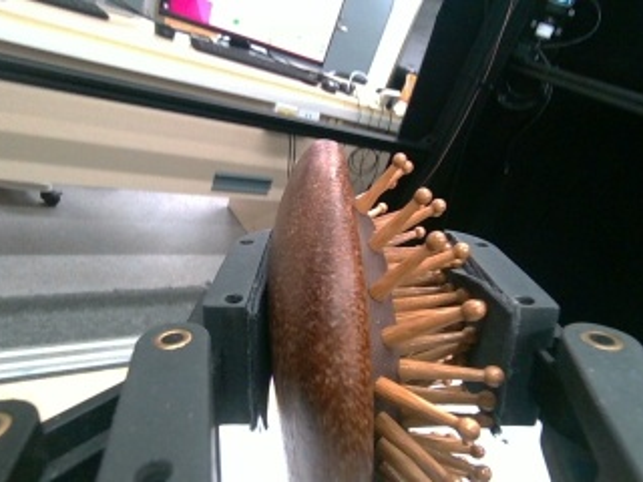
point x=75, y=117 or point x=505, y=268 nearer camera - point x=505, y=268
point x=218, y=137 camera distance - 1343 mm
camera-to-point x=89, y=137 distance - 1169 mm
